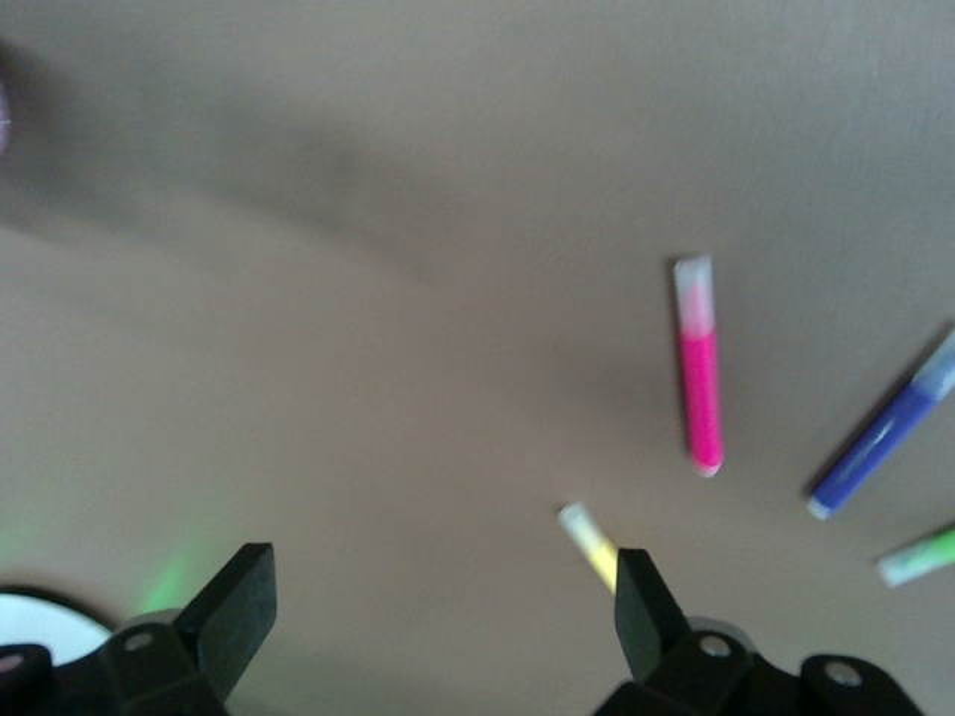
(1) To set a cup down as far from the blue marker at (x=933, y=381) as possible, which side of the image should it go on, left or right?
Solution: Left.
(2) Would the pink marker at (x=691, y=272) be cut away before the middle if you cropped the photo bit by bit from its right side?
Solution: Yes.
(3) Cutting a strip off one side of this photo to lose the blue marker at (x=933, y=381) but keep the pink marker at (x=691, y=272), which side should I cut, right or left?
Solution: Right.
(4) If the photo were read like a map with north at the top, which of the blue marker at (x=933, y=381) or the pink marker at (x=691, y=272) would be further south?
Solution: The blue marker.
